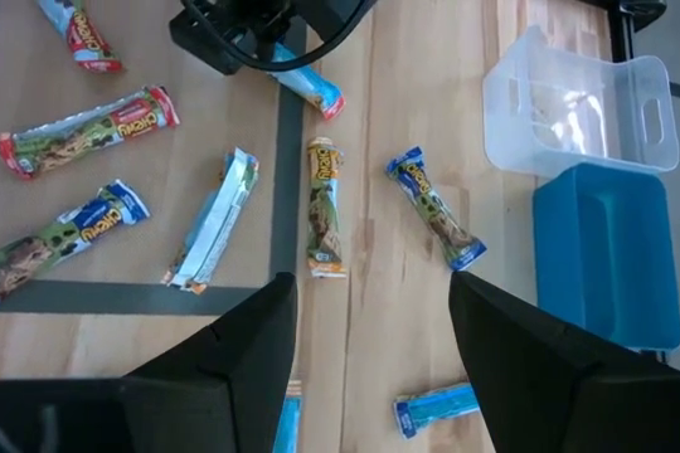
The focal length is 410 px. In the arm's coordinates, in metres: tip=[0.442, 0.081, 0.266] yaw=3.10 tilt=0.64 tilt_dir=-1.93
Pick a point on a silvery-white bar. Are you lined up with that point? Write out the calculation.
Silvery-white bar: pixel (214, 218)
Where the gripper would land if lowered vertically: (285, 316)
Error right in the image ≈ -0.064 m
Error up in the image ≈ 0.078 m
Image right, in the arm's axes = (cos(yaw), sin(yaw)) = (cos(3.10), sin(3.10)) = (-0.999, 0.042)
Image up, in the arm's axes = (-sin(yaw), cos(yaw)) = (-0.042, -0.999)
Move = error right × image right + error up × image up = -0.064 × (-0.999, 0.042) + 0.078 × (-0.042, -0.999) = (0.061, -0.081) m
Goal = tip + move = (0.442, 0.081) + (0.061, -0.081) = (0.503, 0.000) m
Length of the move = √(0.061² + (-0.081)²) = 0.101 m
Lined up (within 0.02 m)? 0.101 ≥ 0.02, so no
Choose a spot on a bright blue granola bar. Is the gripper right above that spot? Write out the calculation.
Bright blue granola bar: pixel (310, 86)
Where the gripper would land if lowered vertically: (285, 316)
Error right in the image ≈ 0.012 m
Error up in the image ≈ 0.214 m
Image right, in the arm's axes = (cos(yaw), sin(yaw)) = (cos(3.10), sin(3.10)) = (-0.999, 0.042)
Image up, in the arm's axes = (-sin(yaw), cos(yaw)) = (-0.042, -0.999)
Move = error right × image right + error up × image up = 0.012 × (-0.999, 0.042) + 0.214 × (-0.042, -0.999) = (-0.021, -0.213) m
Goal = tip + move = (0.442, 0.081) + (-0.021, -0.213) = (0.421, -0.132) m
Length of the move = √((-0.021)² + (-0.213)²) = 0.214 m
Lined up (within 0.02 m)? 0.214 ≥ 0.02, so no
